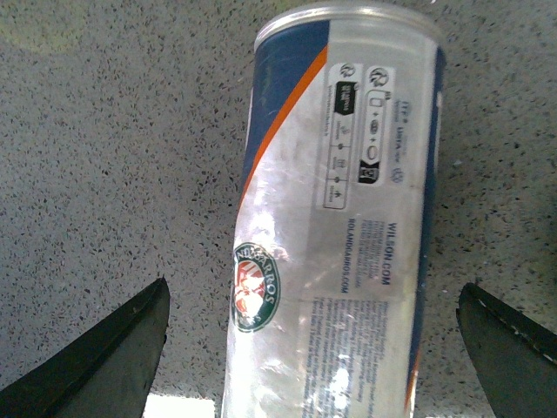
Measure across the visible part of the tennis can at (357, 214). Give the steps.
True size ≈ 5.4 cm
Opposite edges: (239, 204), (429, 221)
Apparent size = √((429 − 239)² + (221 − 204)²) = 191 px
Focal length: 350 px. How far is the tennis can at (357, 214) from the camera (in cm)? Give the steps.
Depth = focal length × true size ÷ apparent size = 350 × 5.4 ÷ 191 = 9.9 cm
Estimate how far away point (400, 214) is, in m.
0.093
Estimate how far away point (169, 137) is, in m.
0.194
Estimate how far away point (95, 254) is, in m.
0.202
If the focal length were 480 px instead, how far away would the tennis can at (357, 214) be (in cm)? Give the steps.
Depth = focal length × true size ÷ apparent size = 480 × 5.4 ÷ 191 = 13.6 cm
